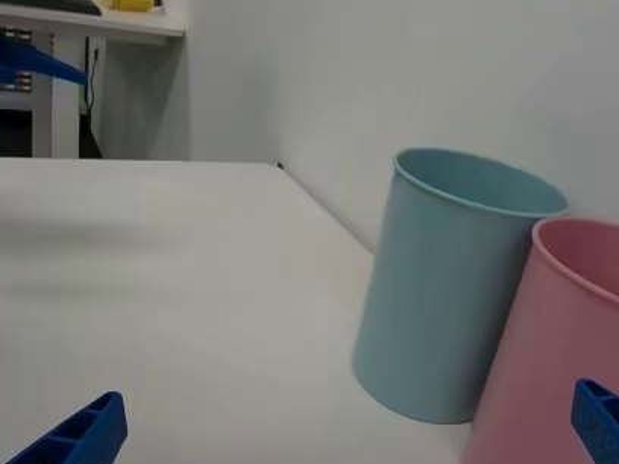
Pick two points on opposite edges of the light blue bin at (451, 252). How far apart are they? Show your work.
True size ≈ 26.5 cm
Edges: (381, 402), (491, 161)
Apparent size = √((491 − 381)² + (402 − 161)²) = 265 px
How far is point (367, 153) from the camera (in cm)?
88.9
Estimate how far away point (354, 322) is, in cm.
69.5
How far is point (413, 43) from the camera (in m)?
0.782
